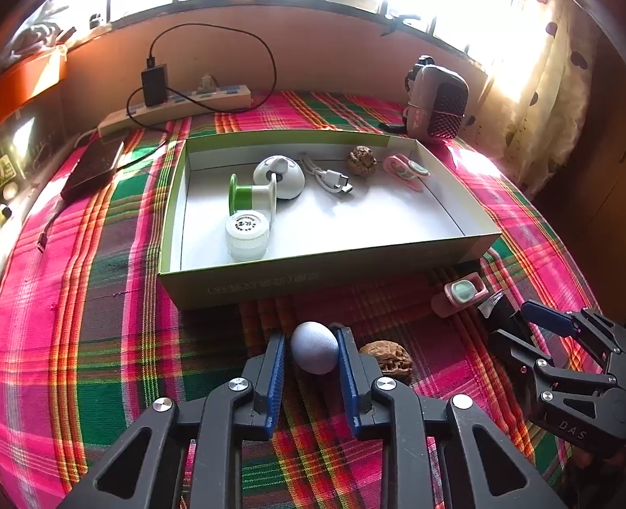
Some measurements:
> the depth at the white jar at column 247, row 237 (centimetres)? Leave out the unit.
14.0
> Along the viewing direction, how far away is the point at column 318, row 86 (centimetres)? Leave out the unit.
45.4
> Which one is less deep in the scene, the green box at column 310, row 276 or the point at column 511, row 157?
green box at column 310, row 276
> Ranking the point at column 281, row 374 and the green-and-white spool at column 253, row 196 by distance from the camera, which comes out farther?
green-and-white spool at column 253, row 196
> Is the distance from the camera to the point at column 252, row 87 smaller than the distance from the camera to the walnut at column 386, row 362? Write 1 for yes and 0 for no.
0
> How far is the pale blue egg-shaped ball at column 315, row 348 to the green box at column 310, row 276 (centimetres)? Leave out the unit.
4.1
